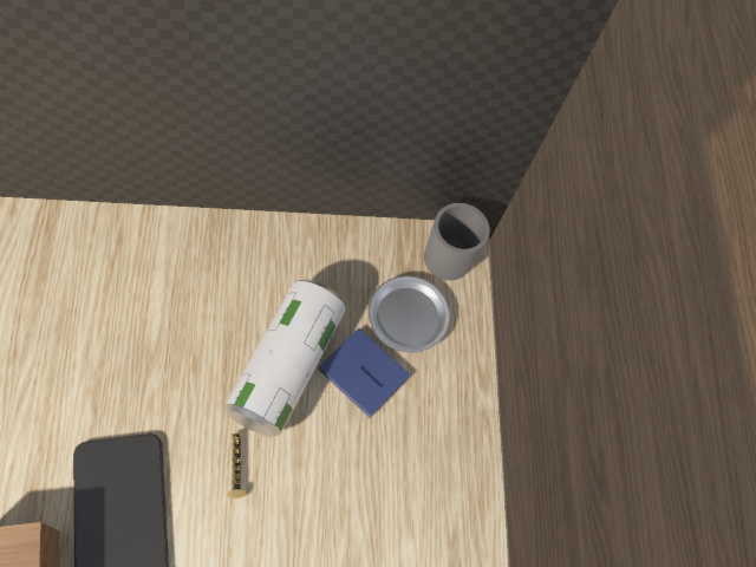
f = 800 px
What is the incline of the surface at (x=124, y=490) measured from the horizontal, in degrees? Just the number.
0
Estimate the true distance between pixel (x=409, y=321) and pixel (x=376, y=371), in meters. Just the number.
0.06
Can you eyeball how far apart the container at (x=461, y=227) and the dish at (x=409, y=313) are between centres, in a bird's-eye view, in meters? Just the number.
0.08
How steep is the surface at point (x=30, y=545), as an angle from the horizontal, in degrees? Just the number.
0
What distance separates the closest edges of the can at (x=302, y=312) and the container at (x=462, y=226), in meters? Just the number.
0.10
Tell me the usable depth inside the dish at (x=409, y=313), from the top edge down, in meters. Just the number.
0.01
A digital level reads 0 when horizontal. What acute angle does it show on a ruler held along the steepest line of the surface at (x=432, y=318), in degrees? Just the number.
2
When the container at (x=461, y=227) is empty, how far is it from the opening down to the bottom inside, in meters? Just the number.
0.06
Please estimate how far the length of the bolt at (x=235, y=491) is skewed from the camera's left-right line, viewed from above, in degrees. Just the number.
86
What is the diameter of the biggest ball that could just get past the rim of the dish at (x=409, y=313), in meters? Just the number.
0.07
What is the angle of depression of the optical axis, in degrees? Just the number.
66
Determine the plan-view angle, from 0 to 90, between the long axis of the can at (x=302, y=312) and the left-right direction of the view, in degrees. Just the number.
65
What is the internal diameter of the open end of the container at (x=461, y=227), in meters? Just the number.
0.04
